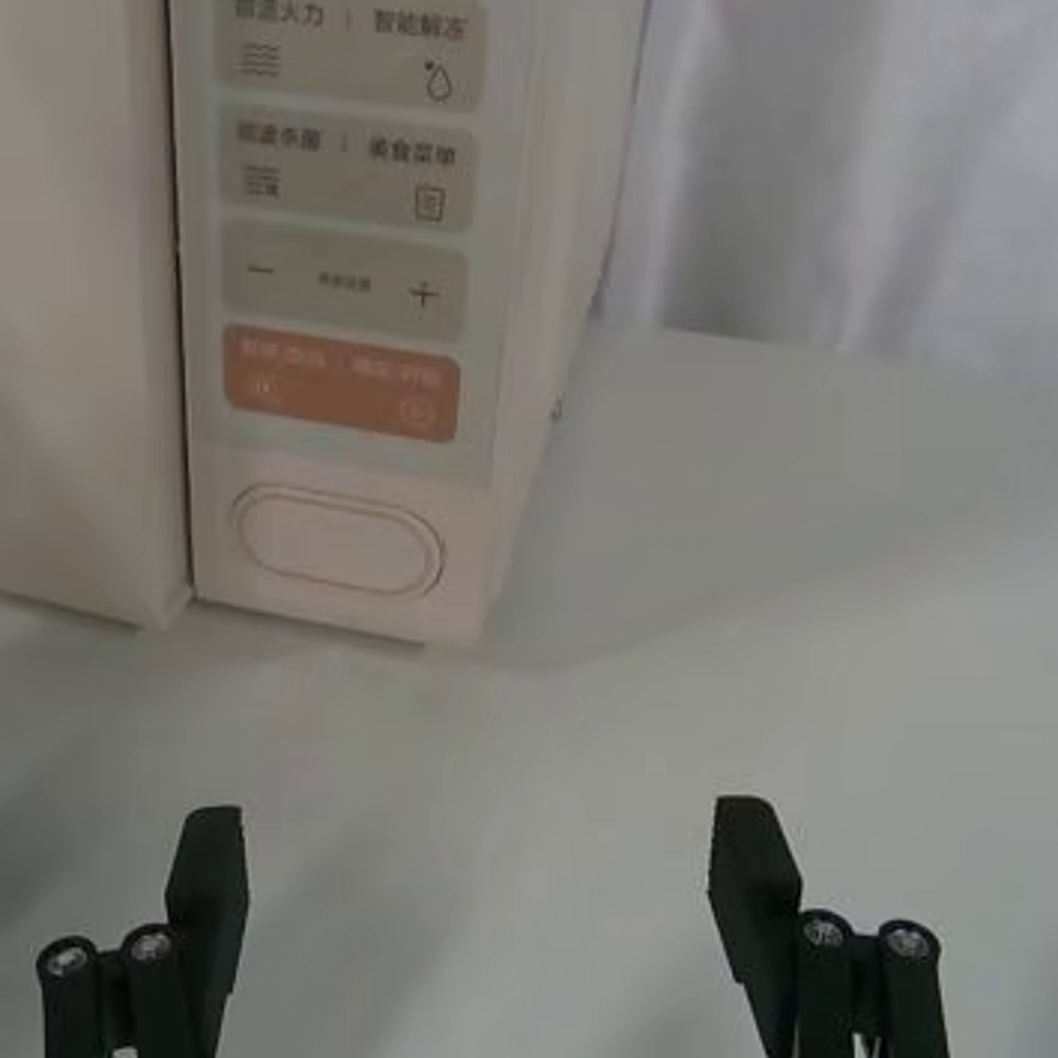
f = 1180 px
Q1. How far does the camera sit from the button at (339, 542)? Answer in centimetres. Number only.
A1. 30.6

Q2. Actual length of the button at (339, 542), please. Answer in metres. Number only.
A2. 0.055

